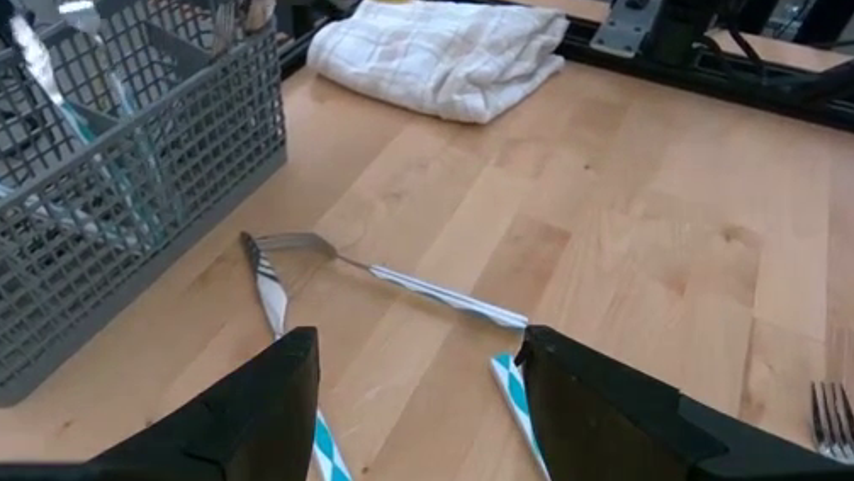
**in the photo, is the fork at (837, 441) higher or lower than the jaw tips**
lower

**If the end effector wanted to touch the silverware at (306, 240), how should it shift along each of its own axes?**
2.4 inches left; 3.1 inches down; 12.9 inches forward

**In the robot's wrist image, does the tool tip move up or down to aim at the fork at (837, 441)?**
down

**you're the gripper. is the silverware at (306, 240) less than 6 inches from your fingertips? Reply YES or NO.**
NO

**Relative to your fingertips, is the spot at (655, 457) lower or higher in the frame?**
lower

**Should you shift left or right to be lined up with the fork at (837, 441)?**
right

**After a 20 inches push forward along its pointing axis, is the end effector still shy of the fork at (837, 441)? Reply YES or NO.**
NO

